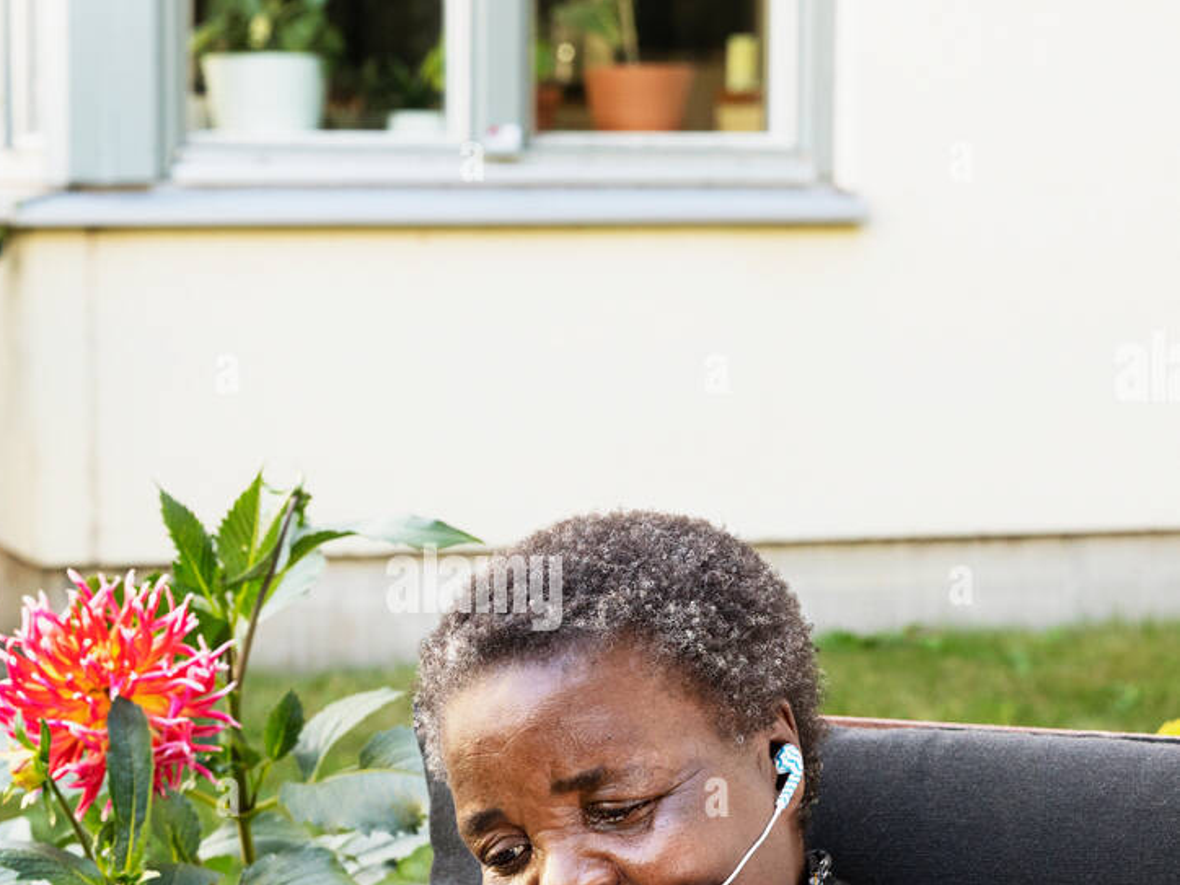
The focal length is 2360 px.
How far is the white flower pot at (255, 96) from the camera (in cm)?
699.6
